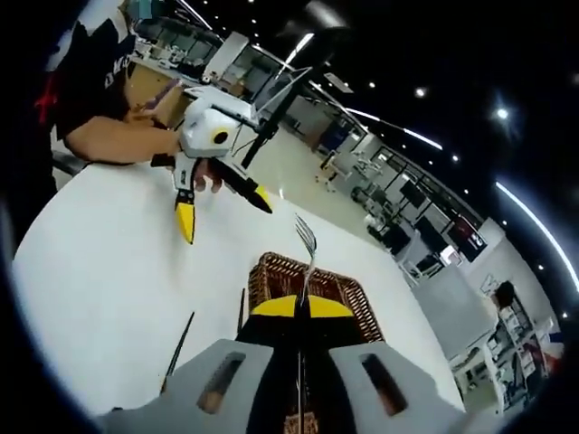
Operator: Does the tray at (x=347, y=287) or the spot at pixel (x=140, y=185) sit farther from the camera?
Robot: tray at (x=347, y=287)
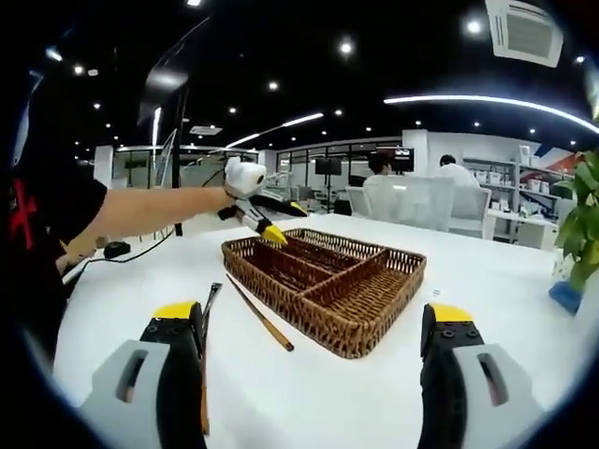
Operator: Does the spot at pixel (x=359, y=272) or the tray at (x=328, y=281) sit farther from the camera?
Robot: spot at pixel (x=359, y=272)
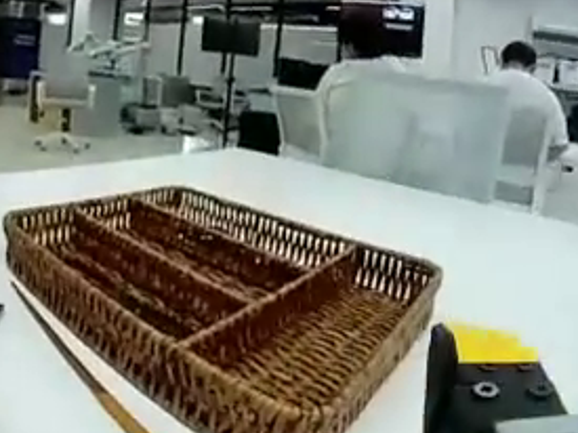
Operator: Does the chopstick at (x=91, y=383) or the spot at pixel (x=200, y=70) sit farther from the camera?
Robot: spot at pixel (x=200, y=70)
